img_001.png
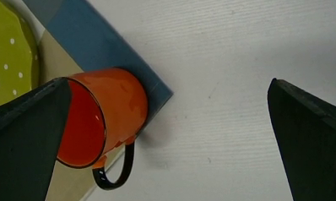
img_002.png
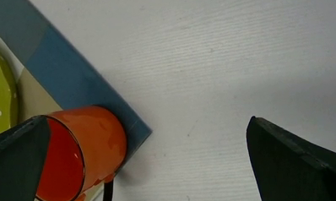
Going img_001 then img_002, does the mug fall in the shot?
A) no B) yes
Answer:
B) yes
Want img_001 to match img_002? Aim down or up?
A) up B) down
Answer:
A) up
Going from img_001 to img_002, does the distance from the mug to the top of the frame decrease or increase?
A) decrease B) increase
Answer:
B) increase
